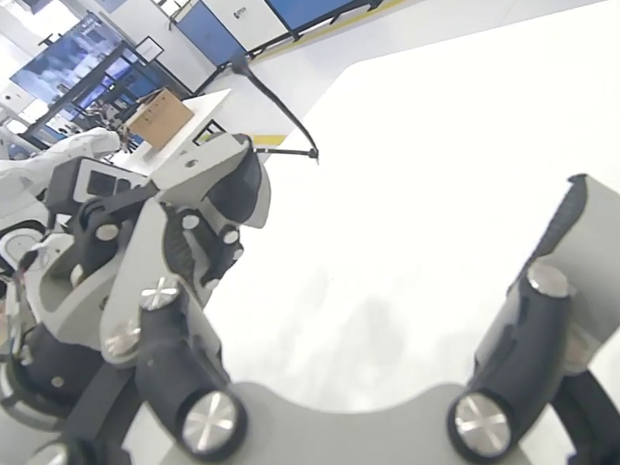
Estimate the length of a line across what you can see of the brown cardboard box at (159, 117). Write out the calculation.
True size ~ 23.3 cm
Edges: (140, 137), (178, 99)
Size in the image = sqrt((178 - 140)**2 + (137 - 99)**2) = 54 px
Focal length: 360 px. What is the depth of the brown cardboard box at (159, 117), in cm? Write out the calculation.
Depth = focal length * true size / size in the image = 360 * 23.3 / 54 = 155.3 cm
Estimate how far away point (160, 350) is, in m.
0.071
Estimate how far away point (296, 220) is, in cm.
46.2
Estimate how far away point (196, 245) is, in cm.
19.3
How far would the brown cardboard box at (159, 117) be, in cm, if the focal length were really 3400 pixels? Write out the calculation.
Depth = focal length * true size / size in the image = 3400 * 23.3 / 54 = 1467.0 cm
